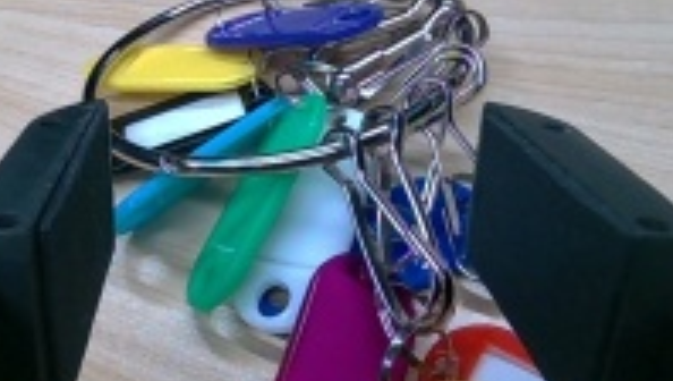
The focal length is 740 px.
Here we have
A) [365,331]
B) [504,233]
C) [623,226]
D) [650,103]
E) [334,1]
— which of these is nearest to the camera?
[623,226]

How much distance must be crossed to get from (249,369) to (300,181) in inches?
1.43

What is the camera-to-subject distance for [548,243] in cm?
8.7

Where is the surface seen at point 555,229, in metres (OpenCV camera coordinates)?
(0.024, 0.004, 0.086)

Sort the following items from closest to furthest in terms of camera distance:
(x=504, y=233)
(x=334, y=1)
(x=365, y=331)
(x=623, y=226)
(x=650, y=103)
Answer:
(x=623, y=226), (x=504, y=233), (x=365, y=331), (x=650, y=103), (x=334, y=1)

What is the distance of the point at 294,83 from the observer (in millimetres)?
158

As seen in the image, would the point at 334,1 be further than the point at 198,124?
Yes

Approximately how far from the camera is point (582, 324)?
0.082 metres

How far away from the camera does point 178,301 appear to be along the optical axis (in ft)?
0.478

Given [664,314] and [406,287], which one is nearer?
[664,314]

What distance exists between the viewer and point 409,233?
0.405 ft

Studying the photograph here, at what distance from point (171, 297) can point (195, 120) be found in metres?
0.043

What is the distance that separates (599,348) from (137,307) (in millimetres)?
94

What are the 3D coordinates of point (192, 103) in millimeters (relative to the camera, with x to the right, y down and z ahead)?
(-34, -21, 171)

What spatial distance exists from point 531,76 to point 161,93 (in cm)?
8.7

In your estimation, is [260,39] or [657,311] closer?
[657,311]

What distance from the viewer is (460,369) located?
125 millimetres

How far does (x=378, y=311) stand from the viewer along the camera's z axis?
0.126 meters

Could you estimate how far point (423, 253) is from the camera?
0.122 metres

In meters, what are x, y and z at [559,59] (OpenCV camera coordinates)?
(0.050, -0.031, 0.176)

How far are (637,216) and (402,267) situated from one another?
55 millimetres

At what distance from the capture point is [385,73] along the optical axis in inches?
6.04
